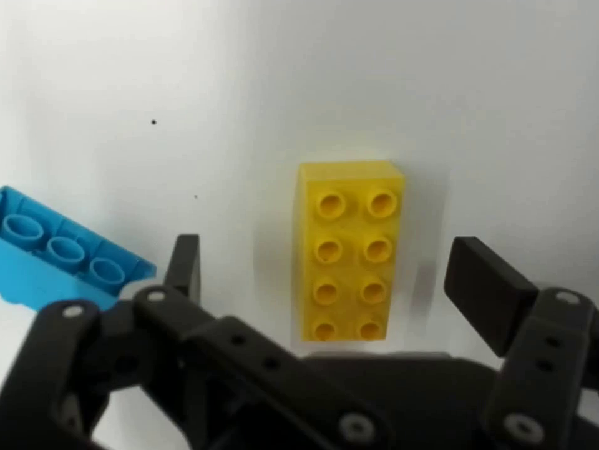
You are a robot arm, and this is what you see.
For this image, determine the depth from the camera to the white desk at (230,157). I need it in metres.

0.165 m.

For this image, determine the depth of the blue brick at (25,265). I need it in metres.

0.149 m.

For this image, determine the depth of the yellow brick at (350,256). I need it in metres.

0.156 m.

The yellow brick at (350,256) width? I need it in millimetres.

33 mm.

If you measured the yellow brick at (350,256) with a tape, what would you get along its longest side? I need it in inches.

2.6 in.

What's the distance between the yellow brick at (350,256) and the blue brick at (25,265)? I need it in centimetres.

10.8 cm.

